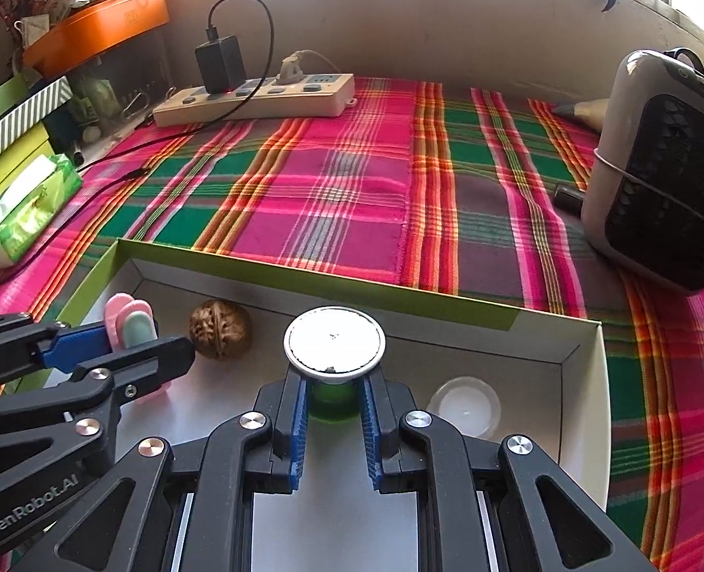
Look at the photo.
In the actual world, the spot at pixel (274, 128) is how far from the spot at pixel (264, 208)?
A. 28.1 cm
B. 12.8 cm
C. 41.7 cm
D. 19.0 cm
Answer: B
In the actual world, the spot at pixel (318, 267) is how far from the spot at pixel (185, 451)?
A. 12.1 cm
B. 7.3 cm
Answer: A
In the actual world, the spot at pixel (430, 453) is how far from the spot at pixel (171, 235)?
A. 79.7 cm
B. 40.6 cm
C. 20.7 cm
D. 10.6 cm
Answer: C
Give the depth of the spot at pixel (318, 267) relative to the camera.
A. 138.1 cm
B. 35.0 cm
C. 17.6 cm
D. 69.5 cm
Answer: C
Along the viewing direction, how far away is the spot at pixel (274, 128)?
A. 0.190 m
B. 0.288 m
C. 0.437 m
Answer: B
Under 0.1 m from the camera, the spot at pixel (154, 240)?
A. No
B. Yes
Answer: A
